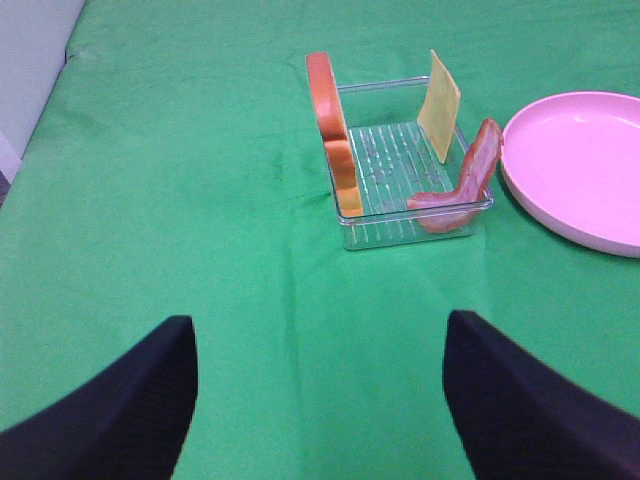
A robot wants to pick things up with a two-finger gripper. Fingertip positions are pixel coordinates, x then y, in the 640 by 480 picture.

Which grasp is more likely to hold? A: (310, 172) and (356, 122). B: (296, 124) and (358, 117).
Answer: B

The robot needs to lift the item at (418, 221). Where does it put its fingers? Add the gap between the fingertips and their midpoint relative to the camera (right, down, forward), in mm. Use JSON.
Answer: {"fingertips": [[292, 153], [376, 139]], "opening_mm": 70, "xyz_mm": [13, -59, 403]}

